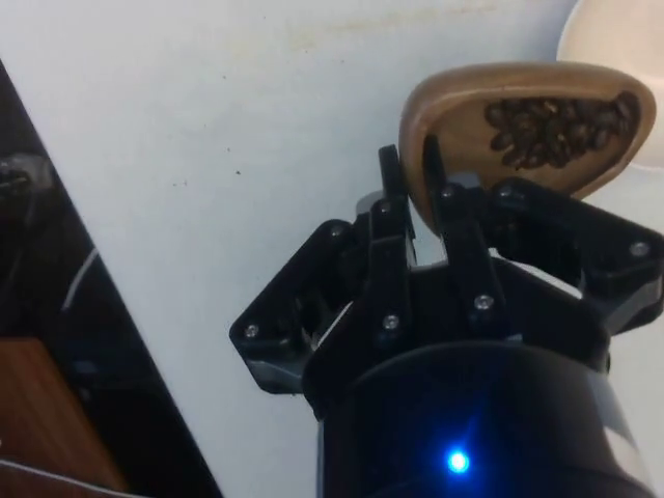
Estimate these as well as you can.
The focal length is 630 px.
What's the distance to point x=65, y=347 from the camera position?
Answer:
75.2 cm
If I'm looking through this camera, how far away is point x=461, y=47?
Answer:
39.3 cm
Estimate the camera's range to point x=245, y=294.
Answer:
56.1 cm
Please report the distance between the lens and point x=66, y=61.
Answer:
48.9 cm
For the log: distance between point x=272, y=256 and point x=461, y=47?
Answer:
22.8 cm
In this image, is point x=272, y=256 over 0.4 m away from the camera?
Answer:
Yes
